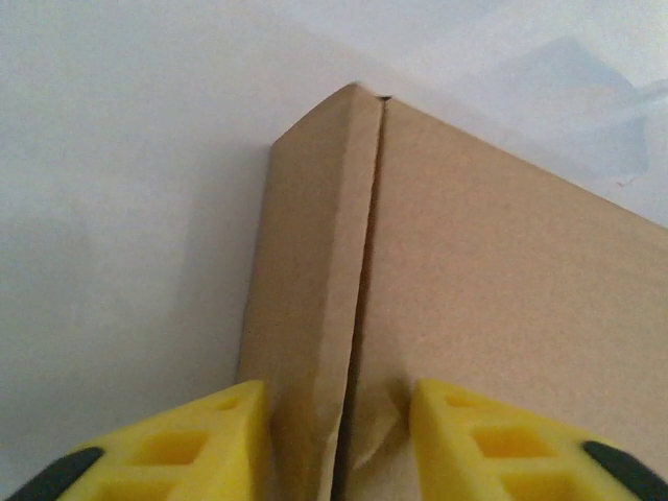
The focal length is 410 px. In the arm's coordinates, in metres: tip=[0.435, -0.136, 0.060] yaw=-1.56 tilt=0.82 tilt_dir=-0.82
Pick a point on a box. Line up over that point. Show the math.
Box: pixel (423, 255)
Where the gripper would land: (341, 402)
Offset right in the image ≈ 0.014 m
Offset up in the image ≈ 0.034 m
Image right, in the arm's axes = (cos(yaw), sin(yaw)) = (cos(-1.56), sin(-1.56)) = (0.011, -1.000)
Image up, in the arm's axes = (-sin(yaw), cos(yaw)) = (1.000, 0.011)
Move = offset right × image right + offset up × image up = 0.014 × (0.011, -1.000) + 0.034 × (1.000, 0.011) = (0.034, -0.014) m
Target = tip + move = (0.435, -0.136) + (0.034, -0.014) = (0.469, -0.150) m
Length of the move = √(0.034² + (-0.014)²) = 0.037 m
Lined up before moving (within 0.02 m)? 0.037 ≥ 0.02, so no
